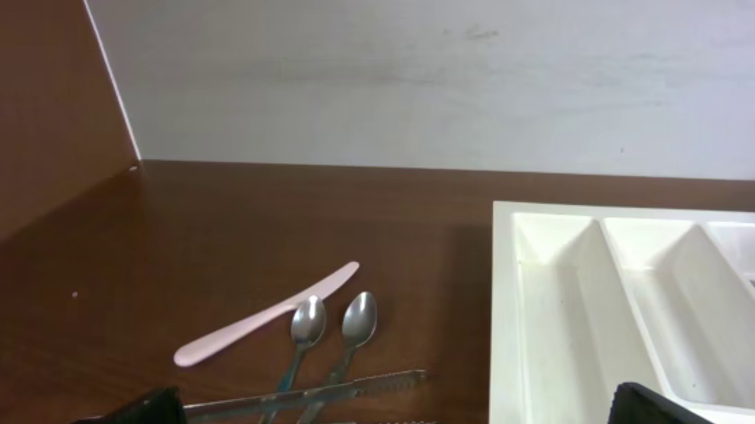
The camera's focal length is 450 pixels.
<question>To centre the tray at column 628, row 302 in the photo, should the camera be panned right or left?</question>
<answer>right</answer>
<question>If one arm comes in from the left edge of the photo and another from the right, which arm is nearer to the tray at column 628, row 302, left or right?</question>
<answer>right</answer>
